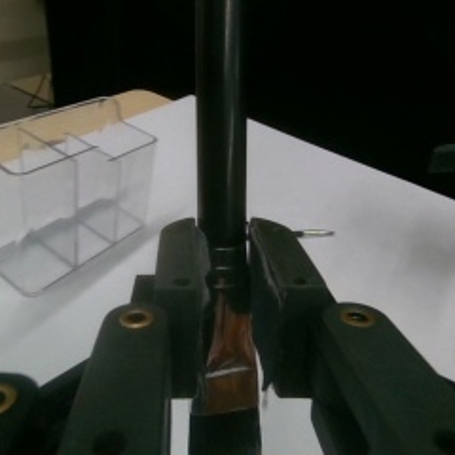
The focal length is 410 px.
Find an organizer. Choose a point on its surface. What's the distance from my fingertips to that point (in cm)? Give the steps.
Where the fingertips would meet: at (221, 251), depth ~ 11.2 cm
Organizer: at (59, 165), depth ~ 24.5 cm
Ahead = object depth - fingertip depth = 24.5 - 11.2 = 13.3 cm
Right of the fingertips ~ -8.4 cm
Down from the fingertips ~ -4.3 cm
Straight-line distance = sqrt(ahead**2 + right**2 + down**2) = sqrt(13.3**2 + (-8.4)**2 + (-4.3)**2) = 16.3 cm
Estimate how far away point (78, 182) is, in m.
0.266
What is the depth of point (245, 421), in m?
0.090
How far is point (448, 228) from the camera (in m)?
0.447
